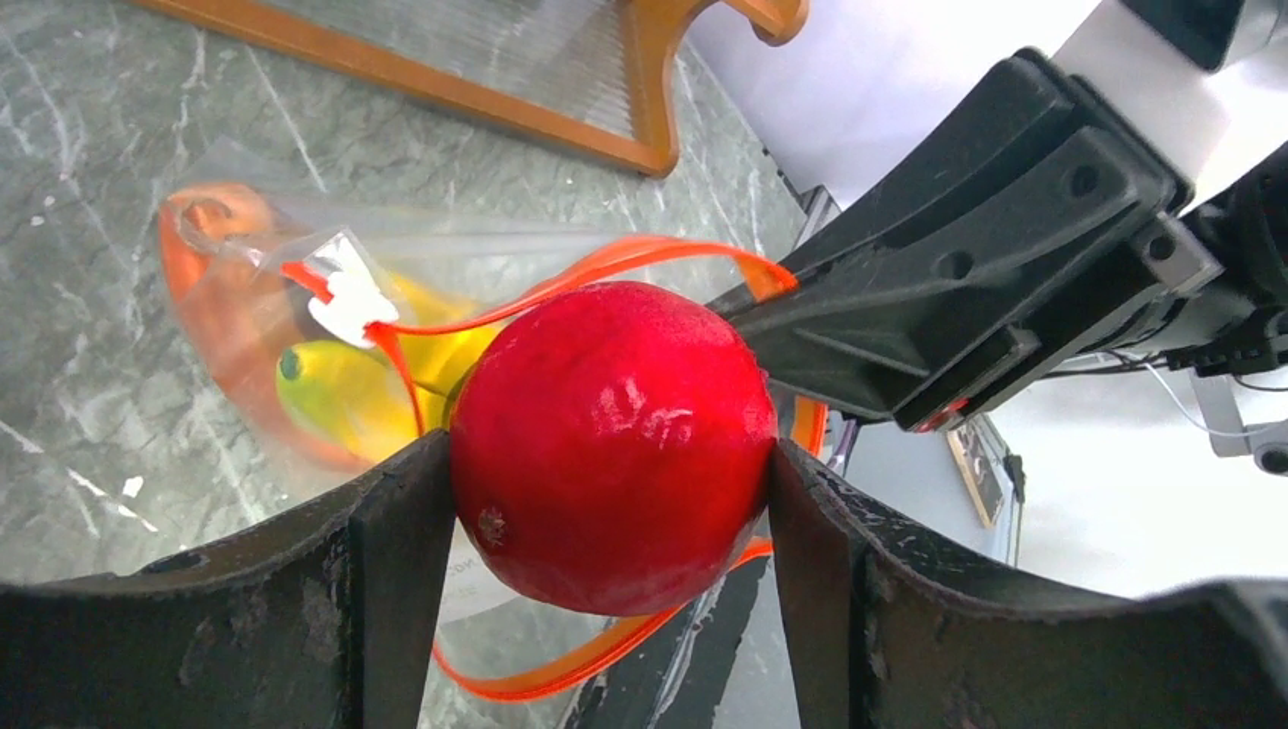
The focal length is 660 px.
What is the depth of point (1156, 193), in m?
0.149
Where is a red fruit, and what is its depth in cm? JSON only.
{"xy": [614, 426], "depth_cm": 11.7}
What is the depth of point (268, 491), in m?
0.315
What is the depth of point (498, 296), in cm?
42.8
